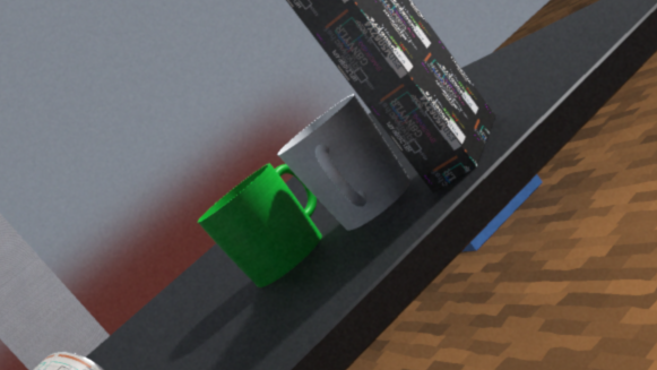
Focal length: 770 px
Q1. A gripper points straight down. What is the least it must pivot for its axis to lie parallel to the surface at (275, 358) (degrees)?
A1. 90

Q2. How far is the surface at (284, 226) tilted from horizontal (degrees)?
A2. 87

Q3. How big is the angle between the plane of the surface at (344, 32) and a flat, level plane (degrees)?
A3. 90

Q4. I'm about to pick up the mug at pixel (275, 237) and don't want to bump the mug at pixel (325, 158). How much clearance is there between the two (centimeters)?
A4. 2.6

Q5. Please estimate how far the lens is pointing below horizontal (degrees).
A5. 9

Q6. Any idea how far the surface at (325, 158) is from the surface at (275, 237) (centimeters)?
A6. 12.1

